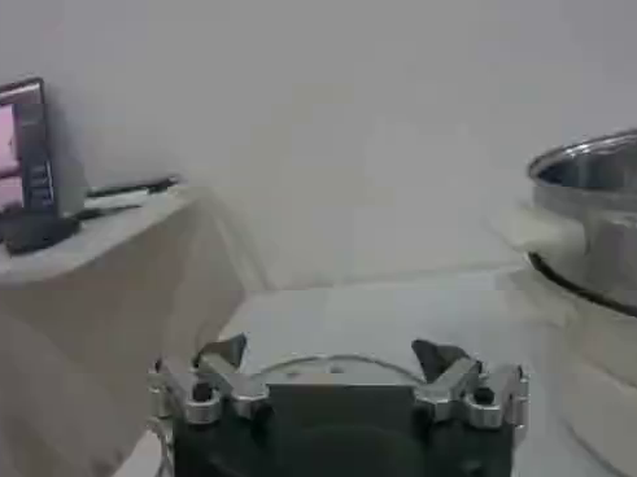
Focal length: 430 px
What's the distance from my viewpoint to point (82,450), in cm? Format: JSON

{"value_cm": 105.1}

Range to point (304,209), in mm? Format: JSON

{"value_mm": 758}

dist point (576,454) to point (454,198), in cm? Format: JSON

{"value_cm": 42.8}

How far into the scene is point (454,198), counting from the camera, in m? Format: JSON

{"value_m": 0.703}

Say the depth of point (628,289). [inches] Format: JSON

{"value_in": 10.5}

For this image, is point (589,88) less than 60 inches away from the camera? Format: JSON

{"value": true}

